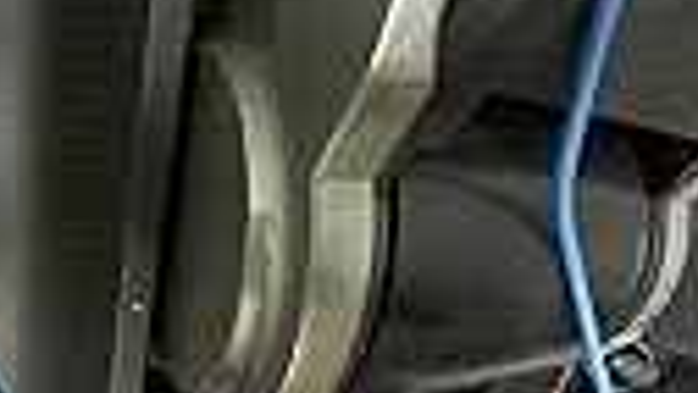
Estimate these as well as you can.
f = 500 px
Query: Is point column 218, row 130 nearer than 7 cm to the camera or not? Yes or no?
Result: No
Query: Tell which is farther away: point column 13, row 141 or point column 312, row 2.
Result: Point column 13, row 141
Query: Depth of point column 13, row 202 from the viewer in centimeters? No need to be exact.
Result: 14 cm
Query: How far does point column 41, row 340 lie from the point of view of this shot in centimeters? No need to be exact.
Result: 15 cm
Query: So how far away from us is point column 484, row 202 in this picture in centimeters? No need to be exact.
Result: 13 cm
